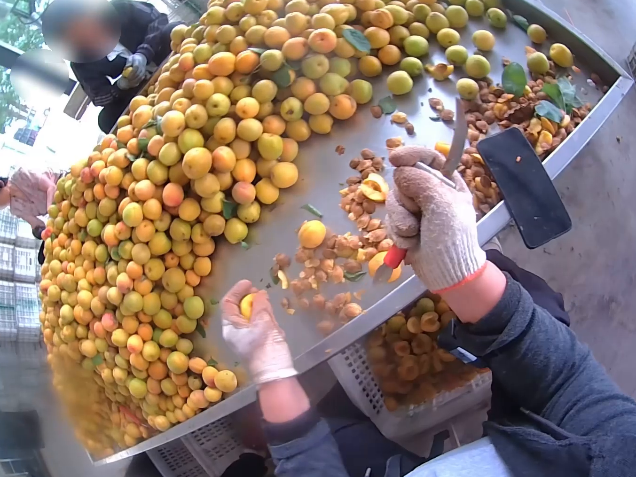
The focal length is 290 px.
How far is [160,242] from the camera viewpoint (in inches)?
19.90

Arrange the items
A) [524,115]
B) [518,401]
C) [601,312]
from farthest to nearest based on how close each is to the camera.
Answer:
[601,312], [524,115], [518,401]

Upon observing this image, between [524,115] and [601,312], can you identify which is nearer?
[524,115]

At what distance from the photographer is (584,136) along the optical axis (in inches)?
11.01

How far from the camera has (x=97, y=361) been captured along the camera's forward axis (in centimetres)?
54.2

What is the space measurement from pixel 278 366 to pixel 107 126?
111.4 centimetres

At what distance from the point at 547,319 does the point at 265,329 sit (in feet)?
1.002

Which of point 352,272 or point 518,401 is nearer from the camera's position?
point 518,401

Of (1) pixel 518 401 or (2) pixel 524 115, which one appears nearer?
(1) pixel 518 401

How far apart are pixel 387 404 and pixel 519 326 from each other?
504mm

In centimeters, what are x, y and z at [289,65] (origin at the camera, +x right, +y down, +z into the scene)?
(-5.1, -30.1, 43.6)

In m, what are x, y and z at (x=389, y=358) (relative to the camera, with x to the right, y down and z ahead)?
(0.176, 0.299, 0.659)

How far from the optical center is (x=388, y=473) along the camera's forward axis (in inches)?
12.35

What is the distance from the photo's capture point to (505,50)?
397mm

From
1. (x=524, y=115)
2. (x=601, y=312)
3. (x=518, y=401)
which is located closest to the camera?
(x=518, y=401)

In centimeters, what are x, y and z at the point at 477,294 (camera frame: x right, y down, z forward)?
(13.8, 4.9, 22.1)

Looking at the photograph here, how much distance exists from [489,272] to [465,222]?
53mm

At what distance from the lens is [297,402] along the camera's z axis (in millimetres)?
307

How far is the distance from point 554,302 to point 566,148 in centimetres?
22.6

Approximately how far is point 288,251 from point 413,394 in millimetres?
441

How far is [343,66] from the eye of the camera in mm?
461

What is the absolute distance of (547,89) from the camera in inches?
12.61

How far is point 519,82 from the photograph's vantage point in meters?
0.336
